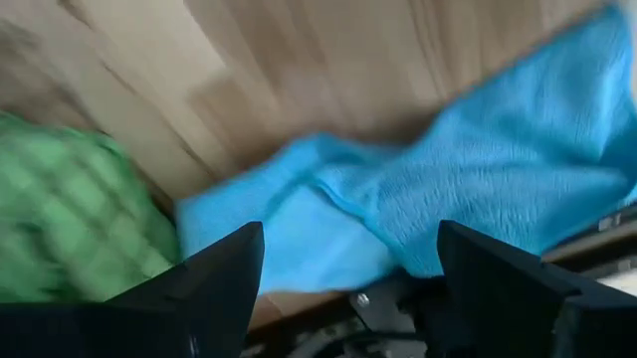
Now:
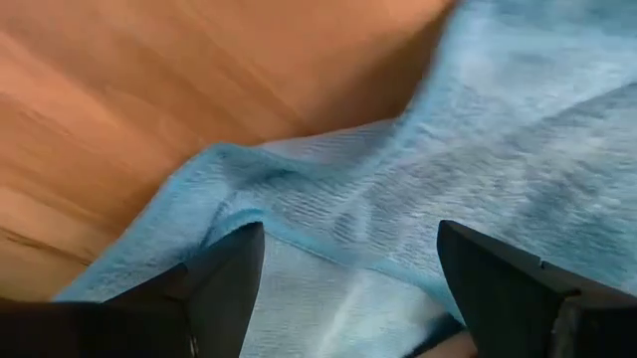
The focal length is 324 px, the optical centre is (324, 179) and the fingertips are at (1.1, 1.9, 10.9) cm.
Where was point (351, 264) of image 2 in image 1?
[358, 220]
